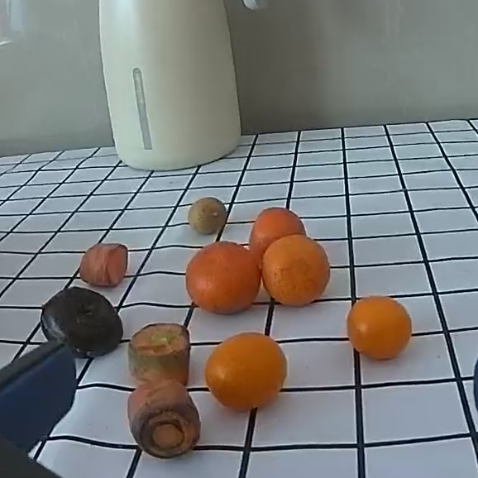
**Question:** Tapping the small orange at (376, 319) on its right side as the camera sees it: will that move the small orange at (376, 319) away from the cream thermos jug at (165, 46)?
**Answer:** no

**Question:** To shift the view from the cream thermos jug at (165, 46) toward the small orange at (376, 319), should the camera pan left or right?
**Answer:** right

